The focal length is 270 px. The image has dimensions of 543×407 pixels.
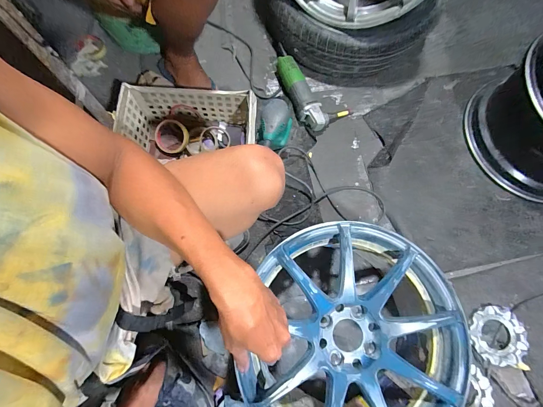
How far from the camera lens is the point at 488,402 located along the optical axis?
25.16 inches

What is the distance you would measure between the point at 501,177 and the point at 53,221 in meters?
1.038

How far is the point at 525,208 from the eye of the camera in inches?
30.22

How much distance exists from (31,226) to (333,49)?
82.4 cm

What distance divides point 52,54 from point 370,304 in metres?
0.725

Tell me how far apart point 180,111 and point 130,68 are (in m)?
0.371

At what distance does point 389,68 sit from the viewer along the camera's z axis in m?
0.867

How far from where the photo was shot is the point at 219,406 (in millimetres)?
619

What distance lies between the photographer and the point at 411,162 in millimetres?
815

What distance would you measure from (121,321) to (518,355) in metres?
0.887

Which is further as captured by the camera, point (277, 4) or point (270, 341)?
point (277, 4)

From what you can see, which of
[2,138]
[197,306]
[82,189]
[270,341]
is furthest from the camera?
[197,306]

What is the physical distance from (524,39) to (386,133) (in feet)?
2.058

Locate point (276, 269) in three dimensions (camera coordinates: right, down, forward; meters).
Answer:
(0.011, 0.133, 0.552)

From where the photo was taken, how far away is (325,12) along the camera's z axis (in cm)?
74.0

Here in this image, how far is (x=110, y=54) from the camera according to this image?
94.2 centimetres

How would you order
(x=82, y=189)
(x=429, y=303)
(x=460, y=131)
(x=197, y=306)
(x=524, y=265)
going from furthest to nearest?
(x=460, y=131) → (x=524, y=265) → (x=197, y=306) → (x=429, y=303) → (x=82, y=189)

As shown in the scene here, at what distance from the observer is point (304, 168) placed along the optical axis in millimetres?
797

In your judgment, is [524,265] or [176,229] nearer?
[176,229]

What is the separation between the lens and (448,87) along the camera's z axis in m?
0.890

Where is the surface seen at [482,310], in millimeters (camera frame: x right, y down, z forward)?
(537, 272, 692)

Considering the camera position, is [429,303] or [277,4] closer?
[429,303]

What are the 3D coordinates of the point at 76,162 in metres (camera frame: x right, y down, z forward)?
(-0.186, -0.039, 0.258)
